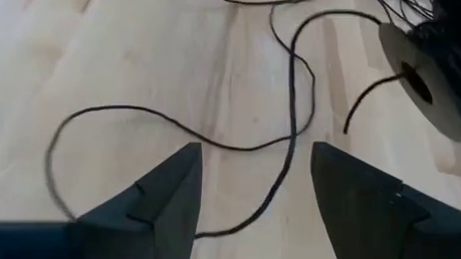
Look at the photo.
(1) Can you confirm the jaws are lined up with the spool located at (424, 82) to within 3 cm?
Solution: No
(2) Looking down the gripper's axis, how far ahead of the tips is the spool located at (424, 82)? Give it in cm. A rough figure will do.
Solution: 5 cm from the fingertips.
